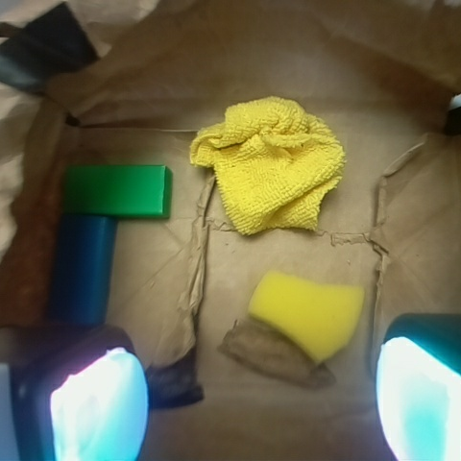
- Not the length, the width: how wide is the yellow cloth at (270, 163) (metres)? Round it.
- Maybe 0.07 m.
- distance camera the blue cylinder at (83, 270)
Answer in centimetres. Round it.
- The depth is 18 cm.
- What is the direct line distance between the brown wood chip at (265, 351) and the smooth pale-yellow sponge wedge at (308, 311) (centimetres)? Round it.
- They're about 3 cm apart.
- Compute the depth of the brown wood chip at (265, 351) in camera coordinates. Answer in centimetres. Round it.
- About 17 cm from the camera.
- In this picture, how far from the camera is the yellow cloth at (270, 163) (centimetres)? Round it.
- That's 16 cm.
